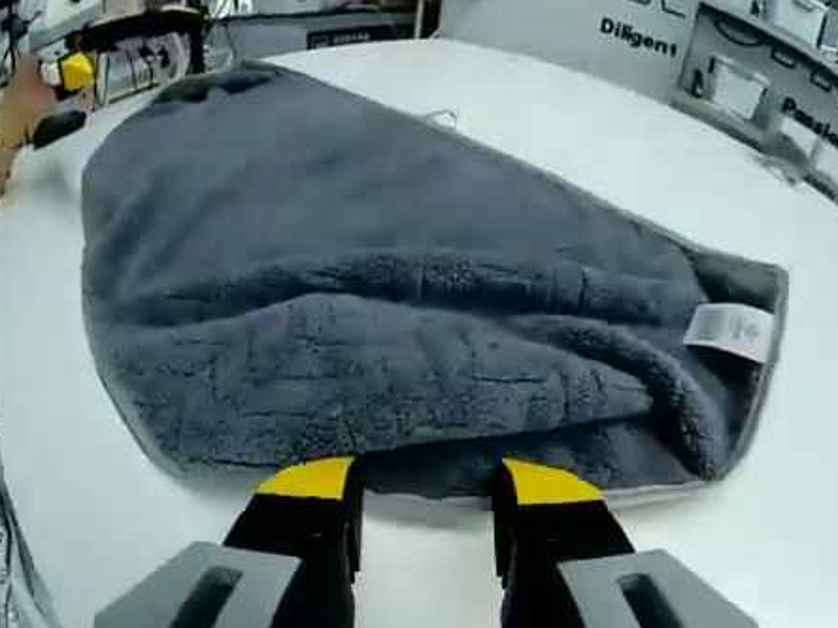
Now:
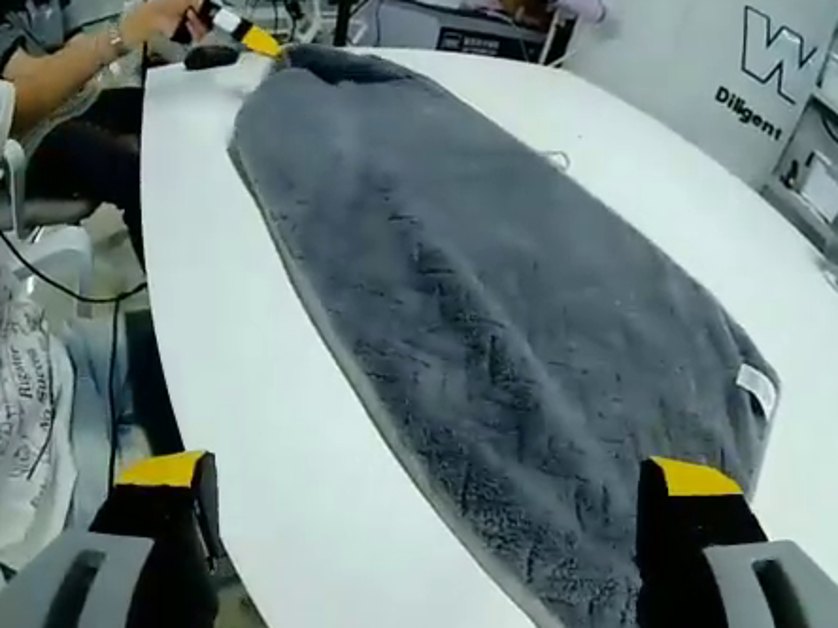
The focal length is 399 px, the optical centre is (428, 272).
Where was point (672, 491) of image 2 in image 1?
on the gripper
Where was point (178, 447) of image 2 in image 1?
hidden
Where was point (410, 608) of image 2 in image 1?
out of view
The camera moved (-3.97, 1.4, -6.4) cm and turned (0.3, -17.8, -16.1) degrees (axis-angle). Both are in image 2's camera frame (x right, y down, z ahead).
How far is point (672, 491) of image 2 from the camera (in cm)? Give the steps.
Same point in image 1: it moves with the camera, so can't triangulate
Depth by eye ≈ 7.4 cm
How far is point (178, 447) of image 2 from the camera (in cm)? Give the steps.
Same point in image 1: hidden, so can't triangulate
Depth by eye ≈ 33.1 cm
